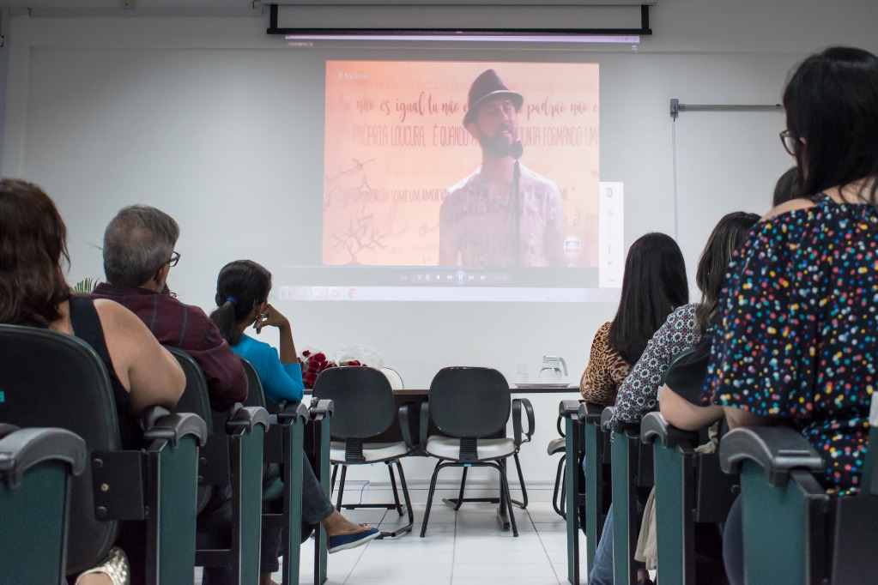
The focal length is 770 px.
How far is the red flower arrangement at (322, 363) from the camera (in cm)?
403.9
